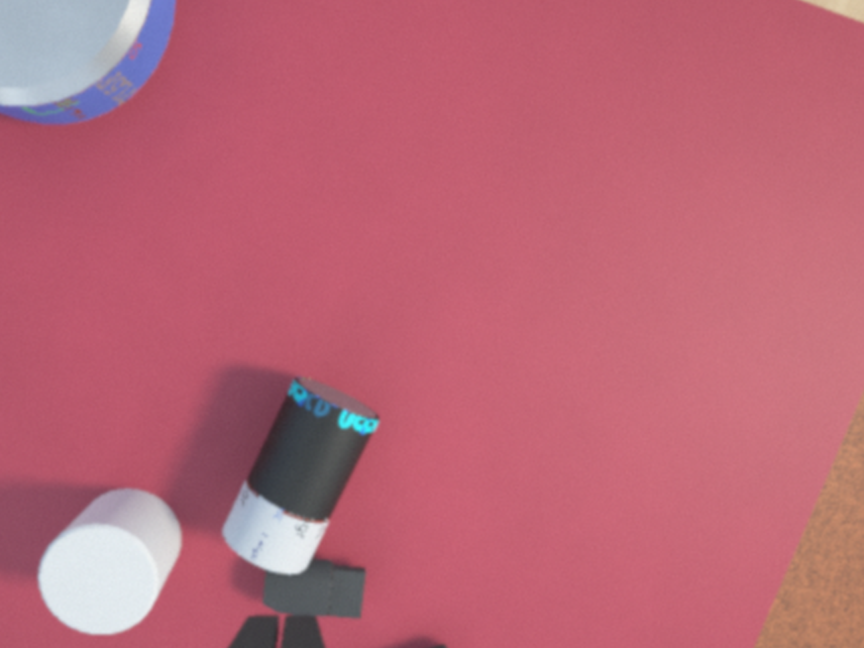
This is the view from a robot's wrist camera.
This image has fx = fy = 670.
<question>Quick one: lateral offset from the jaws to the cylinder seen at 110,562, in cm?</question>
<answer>6.3 cm to the left</answer>
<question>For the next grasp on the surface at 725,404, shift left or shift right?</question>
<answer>Right</answer>
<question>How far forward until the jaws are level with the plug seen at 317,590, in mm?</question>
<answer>Around 110 mm</answer>
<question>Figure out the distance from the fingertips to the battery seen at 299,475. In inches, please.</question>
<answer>Around 3.6 in</answer>
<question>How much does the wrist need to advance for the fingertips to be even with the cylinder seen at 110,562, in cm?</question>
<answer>Around 8.6 cm</answer>
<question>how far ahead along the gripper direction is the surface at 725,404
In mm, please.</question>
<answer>Around 126 mm</answer>
